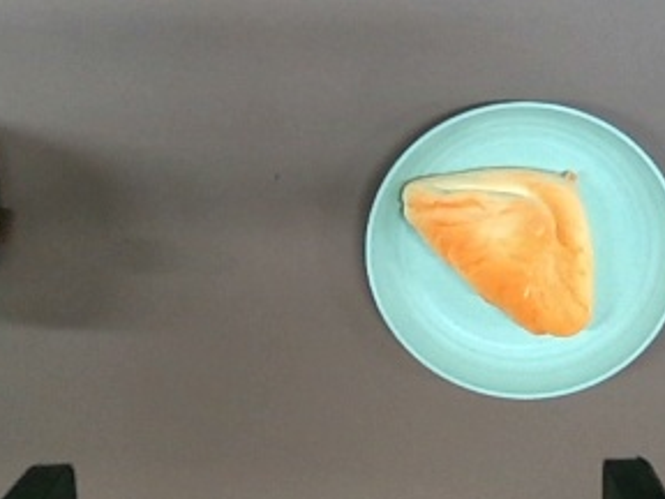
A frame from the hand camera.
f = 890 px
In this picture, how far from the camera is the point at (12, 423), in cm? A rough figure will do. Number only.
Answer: 70
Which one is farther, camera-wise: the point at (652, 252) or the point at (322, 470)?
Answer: point at (322, 470)
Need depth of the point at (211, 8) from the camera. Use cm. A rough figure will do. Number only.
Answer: 56
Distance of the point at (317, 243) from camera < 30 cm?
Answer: no
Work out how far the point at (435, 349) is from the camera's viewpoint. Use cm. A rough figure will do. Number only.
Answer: 60
